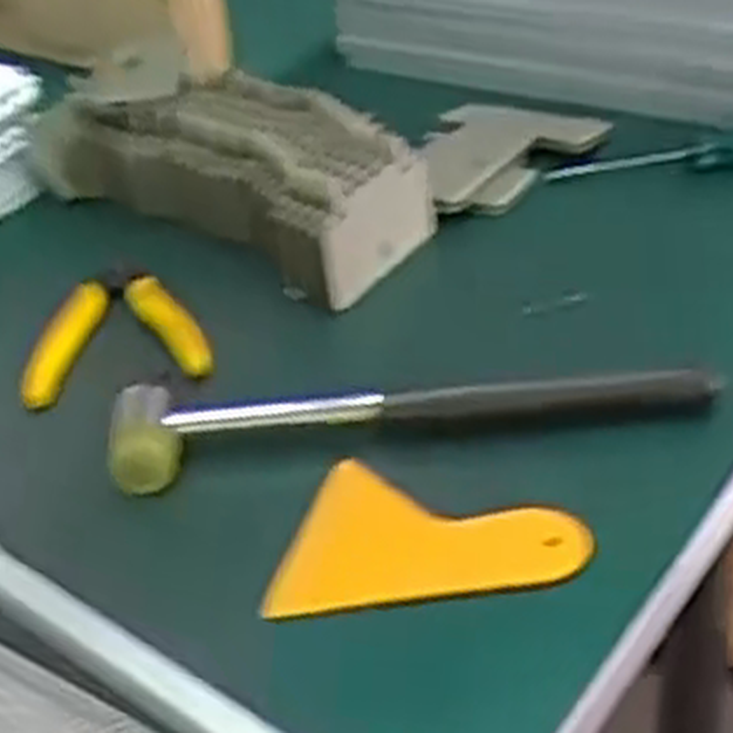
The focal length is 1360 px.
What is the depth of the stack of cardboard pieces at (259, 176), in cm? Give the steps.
Endpoints: (71, 94), (426, 243)
True span ≈ 19.7 cm
Span in the image = √((426 − 71)² + (243 − 94)²) = 385 px
Distance = focal length × true span ÷ span in the image = 1360 × 19.7 ÷ 385 = 69.6 cm
